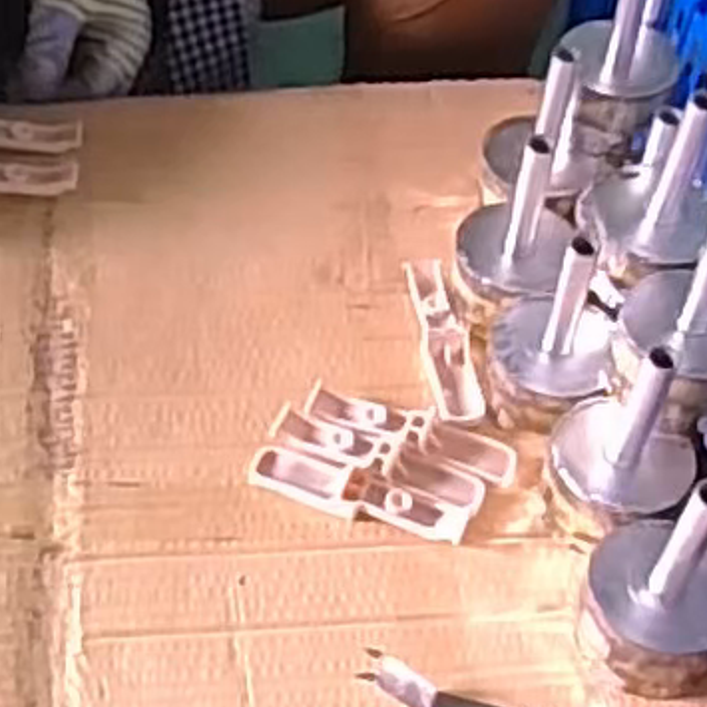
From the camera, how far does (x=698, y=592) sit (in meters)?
0.507

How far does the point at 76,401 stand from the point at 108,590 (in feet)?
0.340

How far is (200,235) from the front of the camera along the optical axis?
2.202ft

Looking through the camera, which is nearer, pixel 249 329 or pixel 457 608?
pixel 457 608

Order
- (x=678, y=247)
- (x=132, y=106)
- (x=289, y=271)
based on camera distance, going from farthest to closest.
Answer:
(x=132, y=106)
(x=289, y=271)
(x=678, y=247)

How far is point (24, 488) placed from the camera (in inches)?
22.08

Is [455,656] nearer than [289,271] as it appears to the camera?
Yes

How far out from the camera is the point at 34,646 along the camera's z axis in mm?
512

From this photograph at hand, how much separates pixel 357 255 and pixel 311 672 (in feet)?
0.801

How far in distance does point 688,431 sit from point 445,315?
14.2 cm

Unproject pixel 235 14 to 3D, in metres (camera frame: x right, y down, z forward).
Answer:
(-0.079, -0.228, 0.868)

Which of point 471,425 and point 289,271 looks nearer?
point 471,425

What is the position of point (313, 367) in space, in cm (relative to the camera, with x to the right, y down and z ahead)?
(-2.0, 0.7, 62.4)

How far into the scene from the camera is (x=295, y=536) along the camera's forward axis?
0.559 meters

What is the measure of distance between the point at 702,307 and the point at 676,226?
5.9cm

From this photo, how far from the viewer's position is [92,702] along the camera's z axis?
0.499 metres

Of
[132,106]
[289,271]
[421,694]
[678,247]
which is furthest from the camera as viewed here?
[132,106]

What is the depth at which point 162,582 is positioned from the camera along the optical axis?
21.14 inches

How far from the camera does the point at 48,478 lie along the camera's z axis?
1.855 feet

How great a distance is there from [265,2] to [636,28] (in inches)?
12.09

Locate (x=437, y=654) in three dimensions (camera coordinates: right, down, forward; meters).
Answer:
(0.035, 0.126, 0.525)

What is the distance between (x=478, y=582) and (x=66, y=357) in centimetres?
22.6

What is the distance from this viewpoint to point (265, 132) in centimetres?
72.8
